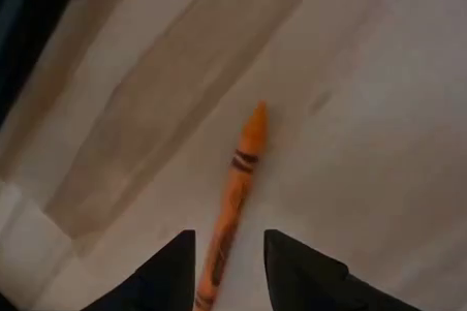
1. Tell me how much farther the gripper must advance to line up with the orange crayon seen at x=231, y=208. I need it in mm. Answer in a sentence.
In the gripper's forward direction, the gap from the tips to the orange crayon seen at x=231, y=208 measures 18 millimeters.
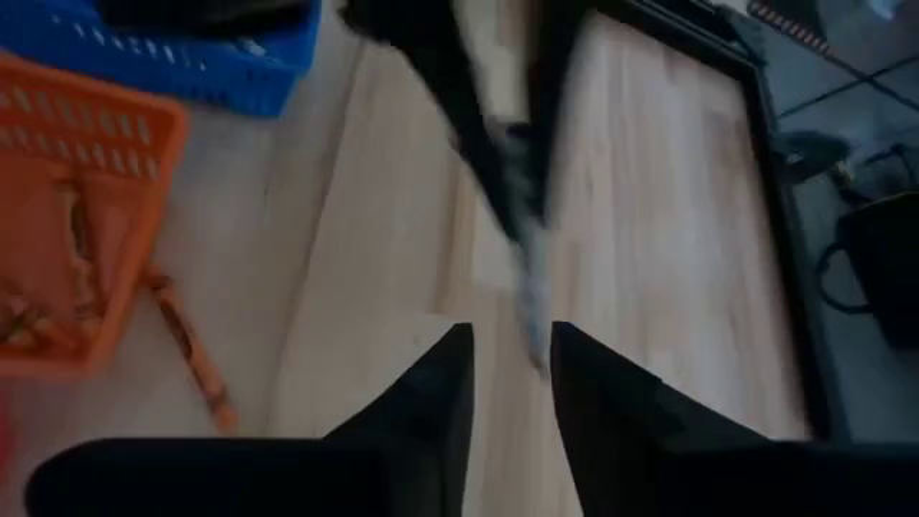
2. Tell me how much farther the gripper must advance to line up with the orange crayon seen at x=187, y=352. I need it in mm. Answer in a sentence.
In the gripper's forward direction, the gap from the tips to the orange crayon seen at x=187, y=352 measures 82 millimeters.
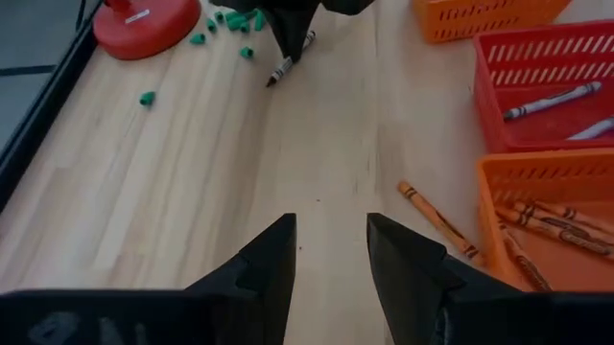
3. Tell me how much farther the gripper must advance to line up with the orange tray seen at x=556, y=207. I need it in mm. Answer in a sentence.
In the gripper's forward direction, the gap from the tips to the orange tray seen at x=556, y=207 measures 107 millimeters.
